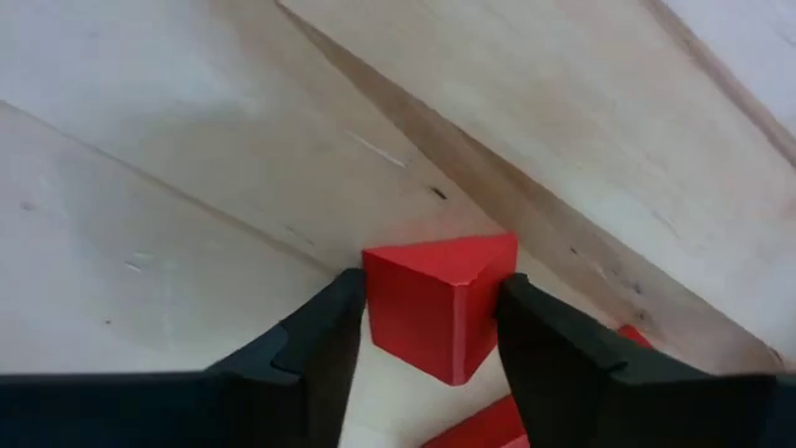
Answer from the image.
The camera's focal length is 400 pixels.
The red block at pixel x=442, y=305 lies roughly 2.2 cm from the fingertips.
